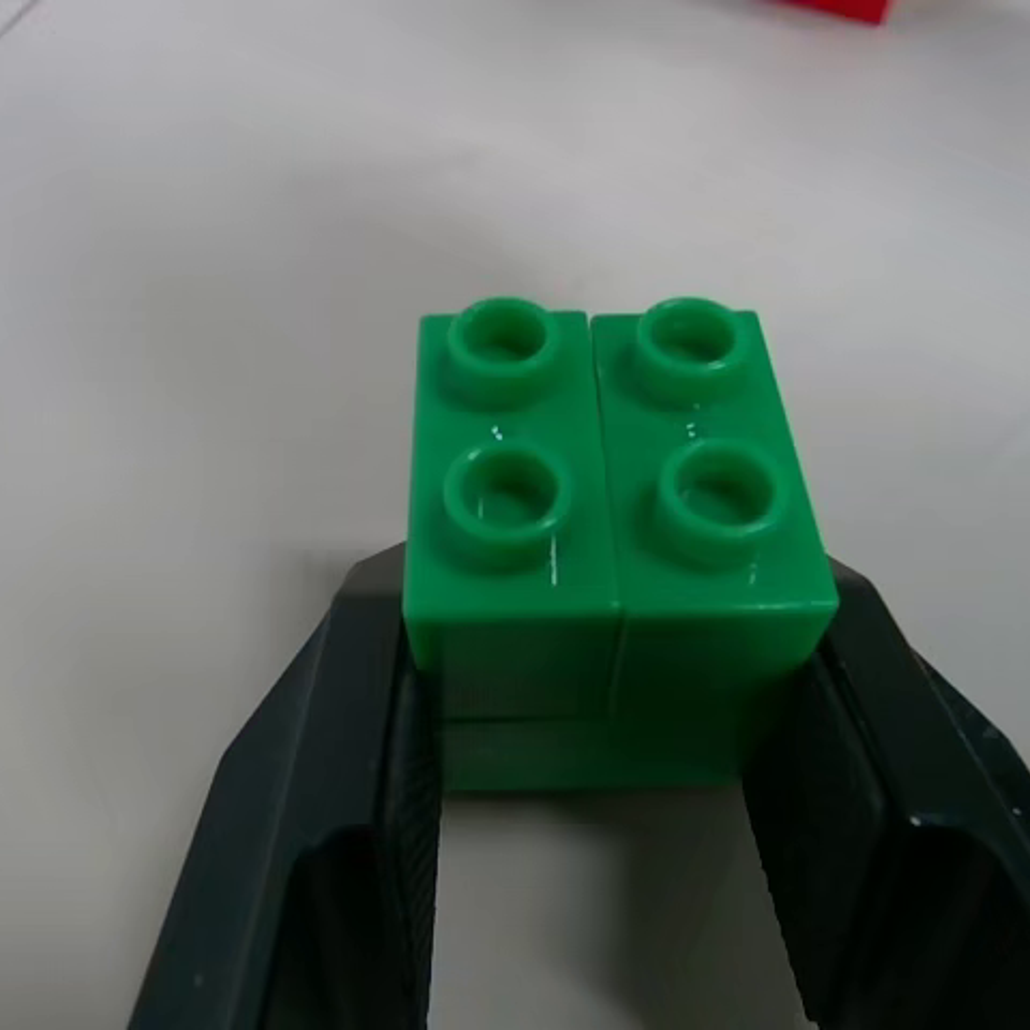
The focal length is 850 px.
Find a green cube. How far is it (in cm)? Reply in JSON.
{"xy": [509, 591], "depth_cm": 6.5}
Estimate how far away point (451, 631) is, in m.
0.066
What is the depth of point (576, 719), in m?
0.077
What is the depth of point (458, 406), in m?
0.077
